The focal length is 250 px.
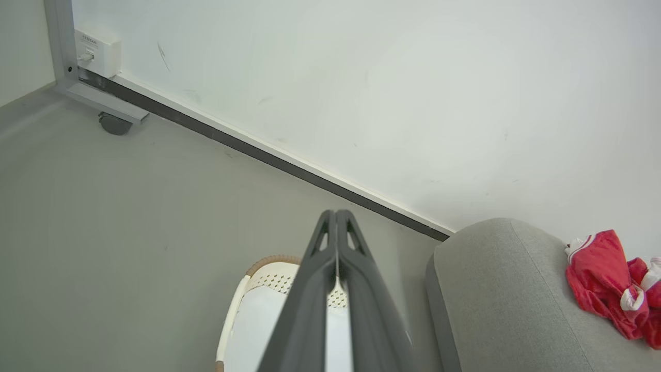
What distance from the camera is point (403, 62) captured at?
59.5cm

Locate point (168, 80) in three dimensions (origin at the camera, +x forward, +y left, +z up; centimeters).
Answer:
(65.2, 43.0, 30.8)

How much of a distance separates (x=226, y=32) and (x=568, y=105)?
875 millimetres

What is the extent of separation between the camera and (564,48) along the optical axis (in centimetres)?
54.8

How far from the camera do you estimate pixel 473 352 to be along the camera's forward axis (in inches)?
19.98

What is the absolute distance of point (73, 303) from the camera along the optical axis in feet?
1.221

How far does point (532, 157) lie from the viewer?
73.8 cm

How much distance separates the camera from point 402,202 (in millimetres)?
886

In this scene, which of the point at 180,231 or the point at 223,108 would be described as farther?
the point at 223,108

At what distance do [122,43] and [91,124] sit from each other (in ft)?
0.698

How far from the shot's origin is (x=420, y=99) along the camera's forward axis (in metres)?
0.649

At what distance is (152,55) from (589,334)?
1.087 meters

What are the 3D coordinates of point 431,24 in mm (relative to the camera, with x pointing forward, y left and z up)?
(541, -220, 379)

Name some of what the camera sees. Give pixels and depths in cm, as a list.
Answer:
- basket [268, 274]: 44.8 cm

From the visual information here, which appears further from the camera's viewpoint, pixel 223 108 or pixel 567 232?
pixel 567 232

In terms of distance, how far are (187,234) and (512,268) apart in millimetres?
692

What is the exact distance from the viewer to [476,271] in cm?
57.9

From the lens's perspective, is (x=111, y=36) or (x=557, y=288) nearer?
(x=557, y=288)
